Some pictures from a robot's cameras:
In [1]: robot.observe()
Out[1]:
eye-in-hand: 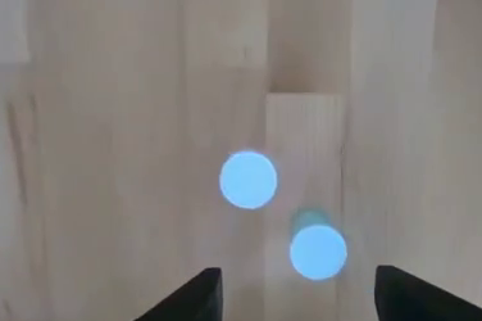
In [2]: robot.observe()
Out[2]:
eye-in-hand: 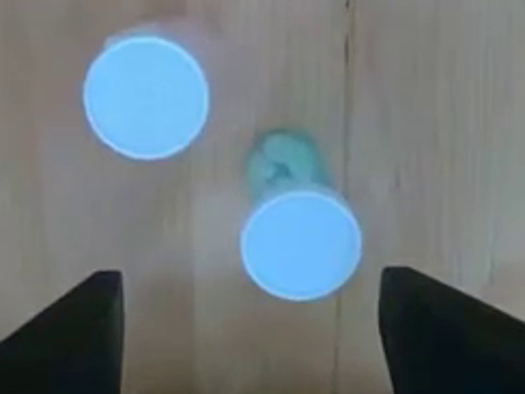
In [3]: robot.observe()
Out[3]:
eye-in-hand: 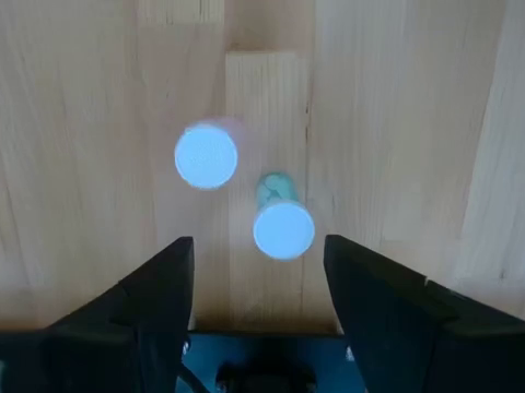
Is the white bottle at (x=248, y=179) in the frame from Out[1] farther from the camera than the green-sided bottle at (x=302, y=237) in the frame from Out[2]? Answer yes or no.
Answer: yes
